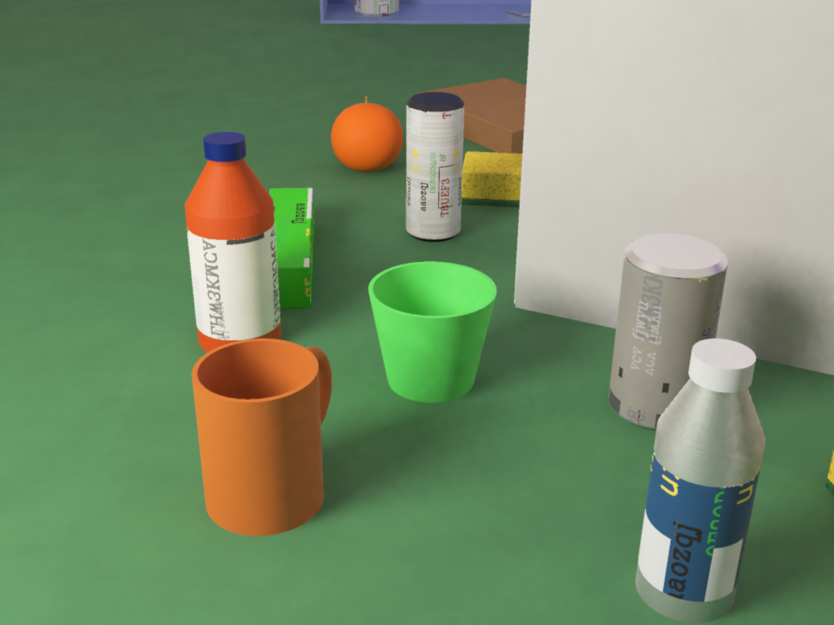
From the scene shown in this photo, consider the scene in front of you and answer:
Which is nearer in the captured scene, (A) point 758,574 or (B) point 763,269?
(A) point 758,574

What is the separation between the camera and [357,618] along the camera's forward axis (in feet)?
1.789

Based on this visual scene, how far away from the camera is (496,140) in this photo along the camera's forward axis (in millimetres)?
1222

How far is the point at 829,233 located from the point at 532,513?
305mm

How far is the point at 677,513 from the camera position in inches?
20.43

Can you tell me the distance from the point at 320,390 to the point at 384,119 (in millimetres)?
531

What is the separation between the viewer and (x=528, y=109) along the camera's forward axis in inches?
31.11

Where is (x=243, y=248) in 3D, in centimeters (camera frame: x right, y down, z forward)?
(-12.6, -4.7, 75.1)

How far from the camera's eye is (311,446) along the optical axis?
599 millimetres

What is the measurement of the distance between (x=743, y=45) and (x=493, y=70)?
897 millimetres

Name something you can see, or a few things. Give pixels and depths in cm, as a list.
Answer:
- mug [261,435]: 57.3 cm

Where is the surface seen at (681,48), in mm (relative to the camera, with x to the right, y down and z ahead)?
(185, -185, 723)

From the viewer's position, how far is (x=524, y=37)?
178.1 centimetres

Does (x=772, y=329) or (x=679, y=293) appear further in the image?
(x=772, y=329)

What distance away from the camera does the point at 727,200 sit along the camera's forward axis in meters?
0.753

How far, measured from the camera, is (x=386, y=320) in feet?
2.319

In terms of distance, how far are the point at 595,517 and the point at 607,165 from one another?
0.287m

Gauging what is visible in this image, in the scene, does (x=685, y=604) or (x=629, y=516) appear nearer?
(x=685, y=604)
